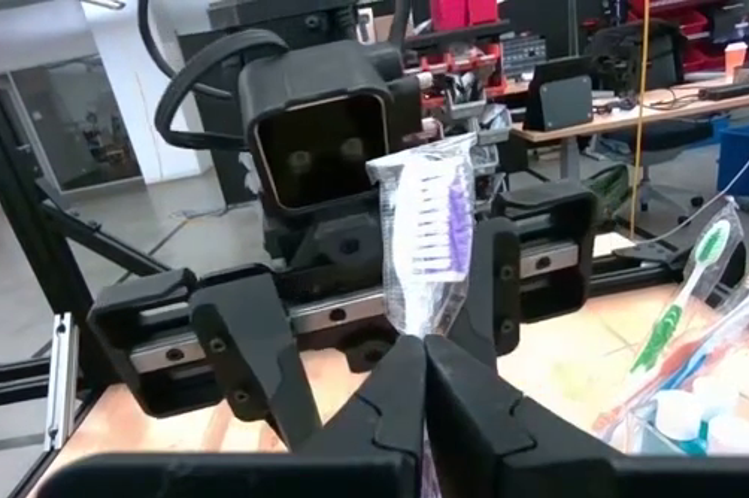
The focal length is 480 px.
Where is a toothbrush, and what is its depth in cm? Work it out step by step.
Pixel: (707, 252)
Endpoints: (636, 371), (727, 220)
Span in the image = √((727 − 636)² + (371 − 220)²) = 176 px
True span ≈ 12.2 cm
Distance from the camera = focal length × true span / span in the image = 480 × 12.2 / 176 = 33.3 cm
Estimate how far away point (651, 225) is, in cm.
275.8
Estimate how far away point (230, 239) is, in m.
3.62
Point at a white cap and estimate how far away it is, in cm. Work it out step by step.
Pixel: (678, 418)
Endpoints: (678, 391), (678, 440)
Span in the image = 440 − 391 = 49 px
True span ≈ 2.8 cm
Distance from the camera = focal length × true span / span in the image = 480 × 2.8 / 49 = 27.4 cm
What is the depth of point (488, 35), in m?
1.94
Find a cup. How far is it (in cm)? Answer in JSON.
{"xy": [737, 46], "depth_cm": 232.8}
